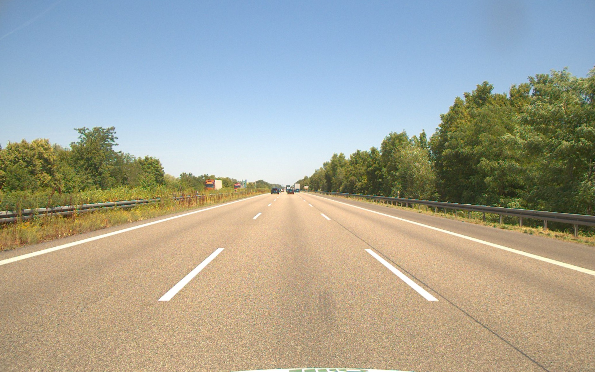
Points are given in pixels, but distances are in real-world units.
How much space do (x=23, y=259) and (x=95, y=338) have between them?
6604mm

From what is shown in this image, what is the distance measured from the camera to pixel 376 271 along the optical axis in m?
9.39

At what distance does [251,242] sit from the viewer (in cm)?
1435

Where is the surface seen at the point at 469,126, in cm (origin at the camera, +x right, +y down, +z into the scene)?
(1217, -392, 3655)

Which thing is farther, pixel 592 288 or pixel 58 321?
pixel 592 288

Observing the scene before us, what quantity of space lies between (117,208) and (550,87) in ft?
67.1

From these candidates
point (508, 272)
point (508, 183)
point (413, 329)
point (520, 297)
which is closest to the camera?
point (413, 329)

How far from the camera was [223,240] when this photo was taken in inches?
585

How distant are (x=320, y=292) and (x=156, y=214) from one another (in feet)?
63.4

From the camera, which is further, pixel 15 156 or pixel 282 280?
pixel 15 156

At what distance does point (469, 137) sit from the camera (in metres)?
35.1

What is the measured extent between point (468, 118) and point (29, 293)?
126 feet

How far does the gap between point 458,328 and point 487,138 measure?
27602mm

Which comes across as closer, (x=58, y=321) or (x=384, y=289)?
(x=58, y=321)

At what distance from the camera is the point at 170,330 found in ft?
17.9

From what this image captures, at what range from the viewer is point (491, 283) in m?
8.46

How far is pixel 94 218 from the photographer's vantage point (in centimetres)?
1901

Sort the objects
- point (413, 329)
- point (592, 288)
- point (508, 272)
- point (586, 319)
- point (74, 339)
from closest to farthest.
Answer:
1. point (74, 339)
2. point (413, 329)
3. point (586, 319)
4. point (592, 288)
5. point (508, 272)

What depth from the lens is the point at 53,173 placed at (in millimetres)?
69034

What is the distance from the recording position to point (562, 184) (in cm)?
2502

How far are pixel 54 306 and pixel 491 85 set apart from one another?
4219cm

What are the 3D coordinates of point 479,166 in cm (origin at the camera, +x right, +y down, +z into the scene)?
(1104, -95, 3111)

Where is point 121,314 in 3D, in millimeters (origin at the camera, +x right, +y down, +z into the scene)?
(-2230, 1535, 6146)
